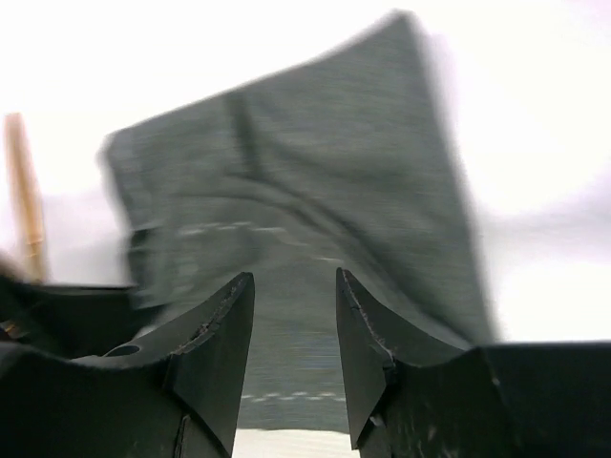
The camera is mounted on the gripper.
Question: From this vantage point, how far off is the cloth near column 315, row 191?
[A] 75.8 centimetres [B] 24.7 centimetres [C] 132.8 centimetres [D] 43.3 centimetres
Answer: [B] 24.7 centimetres

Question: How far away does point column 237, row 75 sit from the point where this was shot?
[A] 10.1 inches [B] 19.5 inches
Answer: [A] 10.1 inches

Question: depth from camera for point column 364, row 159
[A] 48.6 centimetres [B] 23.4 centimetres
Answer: [B] 23.4 centimetres

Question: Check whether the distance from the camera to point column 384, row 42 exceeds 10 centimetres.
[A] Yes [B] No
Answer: [A] Yes

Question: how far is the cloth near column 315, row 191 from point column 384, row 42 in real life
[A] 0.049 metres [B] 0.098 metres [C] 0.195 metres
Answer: [B] 0.098 metres

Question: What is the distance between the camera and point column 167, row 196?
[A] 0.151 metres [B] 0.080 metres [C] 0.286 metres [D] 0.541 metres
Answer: [C] 0.286 metres

